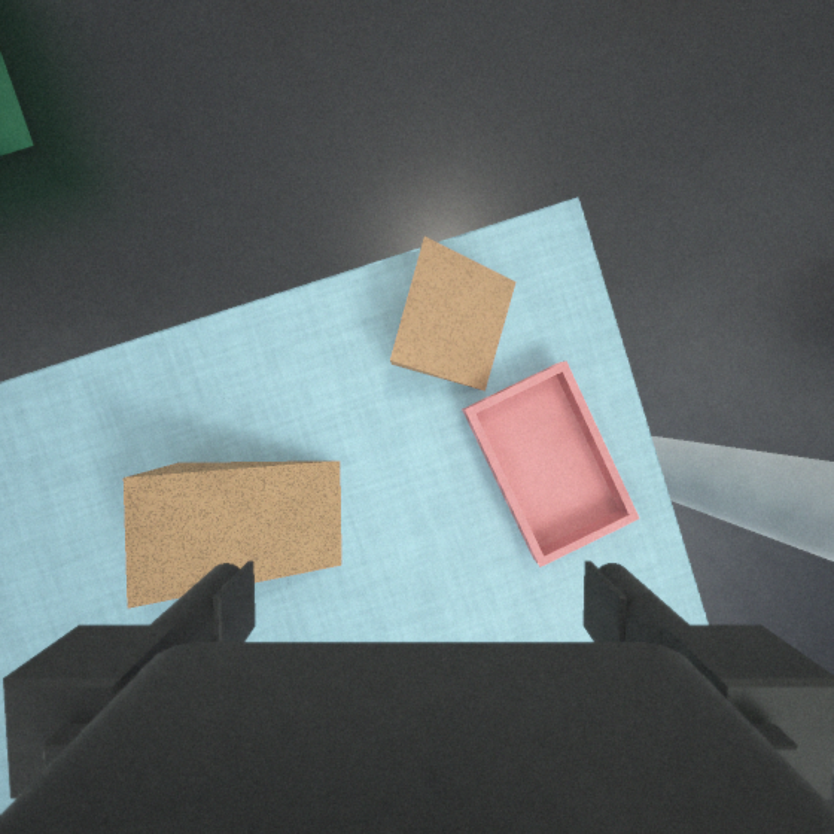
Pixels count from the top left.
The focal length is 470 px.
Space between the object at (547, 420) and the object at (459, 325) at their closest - 5 millimetres
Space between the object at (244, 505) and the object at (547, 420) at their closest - 103 millimetres
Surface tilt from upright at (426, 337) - 62 deg
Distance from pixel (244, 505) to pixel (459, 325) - 200 millimetres
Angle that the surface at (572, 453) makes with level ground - 0 deg
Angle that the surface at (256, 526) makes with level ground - 30 deg
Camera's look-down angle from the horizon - 87 deg
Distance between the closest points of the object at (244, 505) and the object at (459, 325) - 84 millimetres
